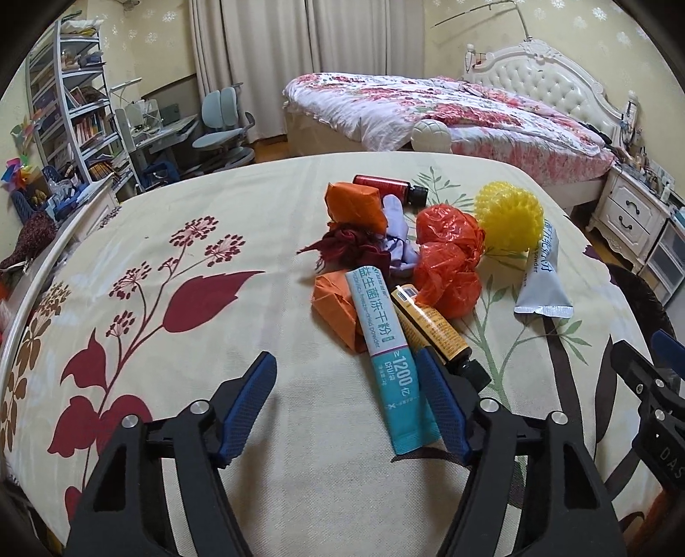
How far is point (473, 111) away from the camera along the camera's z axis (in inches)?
23.51

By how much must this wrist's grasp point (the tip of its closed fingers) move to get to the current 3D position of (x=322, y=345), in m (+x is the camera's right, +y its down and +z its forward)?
(-0.012, -0.003, 0.013)

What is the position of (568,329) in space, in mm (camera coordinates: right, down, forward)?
(159, 29, 134)

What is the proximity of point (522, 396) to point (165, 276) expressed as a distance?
0.277m

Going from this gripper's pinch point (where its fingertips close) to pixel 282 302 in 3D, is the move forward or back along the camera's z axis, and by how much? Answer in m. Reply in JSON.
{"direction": "forward", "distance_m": 0.036}

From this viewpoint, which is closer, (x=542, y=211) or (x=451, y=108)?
(x=542, y=211)

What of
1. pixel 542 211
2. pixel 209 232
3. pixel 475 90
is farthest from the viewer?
pixel 475 90

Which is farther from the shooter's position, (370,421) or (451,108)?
(451,108)

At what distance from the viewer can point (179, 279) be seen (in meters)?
0.189

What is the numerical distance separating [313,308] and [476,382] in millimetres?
103

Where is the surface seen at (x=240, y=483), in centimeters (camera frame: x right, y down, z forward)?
(-4.9, 9.3, 9.2)

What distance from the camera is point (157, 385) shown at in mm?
127

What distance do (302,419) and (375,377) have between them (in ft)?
0.138

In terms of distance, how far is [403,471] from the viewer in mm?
95

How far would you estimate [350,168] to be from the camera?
30.2 cm

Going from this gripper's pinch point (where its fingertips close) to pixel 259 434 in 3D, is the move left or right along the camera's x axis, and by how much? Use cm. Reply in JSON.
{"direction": "left", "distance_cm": 4.2}

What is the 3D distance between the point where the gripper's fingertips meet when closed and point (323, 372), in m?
0.014

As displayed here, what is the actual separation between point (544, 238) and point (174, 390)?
10.77 inches

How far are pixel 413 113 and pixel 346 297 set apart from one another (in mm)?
618

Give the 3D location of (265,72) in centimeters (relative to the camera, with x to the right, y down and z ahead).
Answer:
(-76.2, -208.8, 182.7)

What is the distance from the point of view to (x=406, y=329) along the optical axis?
0.418 ft

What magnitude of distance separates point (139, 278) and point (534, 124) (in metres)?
1.235

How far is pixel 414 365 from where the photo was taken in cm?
11.3

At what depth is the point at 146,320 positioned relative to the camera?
163 millimetres

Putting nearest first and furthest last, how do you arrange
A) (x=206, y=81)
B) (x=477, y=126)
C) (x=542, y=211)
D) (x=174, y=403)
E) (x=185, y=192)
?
(x=174, y=403) → (x=542, y=211) → (x=185, y=192) → (x=477, y=126) → (x=206, y=81)

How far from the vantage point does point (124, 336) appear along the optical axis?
15.2 centimetres

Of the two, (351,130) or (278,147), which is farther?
(278,147)
